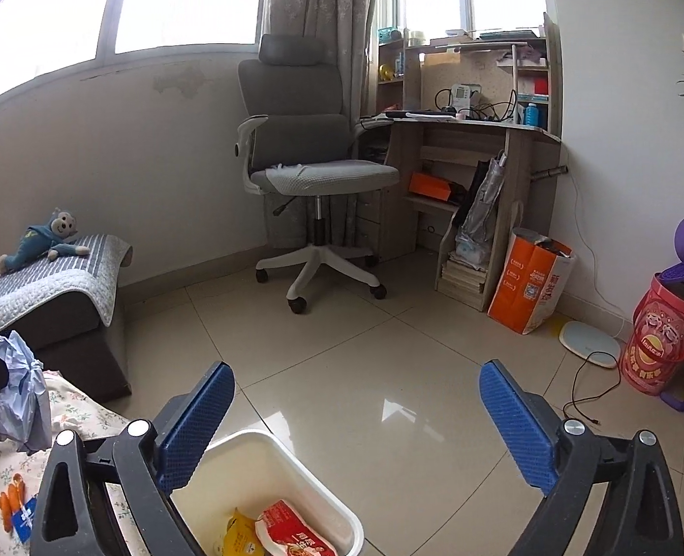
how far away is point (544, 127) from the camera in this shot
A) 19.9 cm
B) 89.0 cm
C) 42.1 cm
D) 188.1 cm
B
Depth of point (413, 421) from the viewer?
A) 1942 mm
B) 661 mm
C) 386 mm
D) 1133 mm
B
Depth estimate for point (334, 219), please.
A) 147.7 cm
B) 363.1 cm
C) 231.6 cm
A
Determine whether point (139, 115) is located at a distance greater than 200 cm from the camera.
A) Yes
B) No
B
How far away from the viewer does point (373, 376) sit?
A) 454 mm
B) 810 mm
B
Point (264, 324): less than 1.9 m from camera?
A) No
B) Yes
B
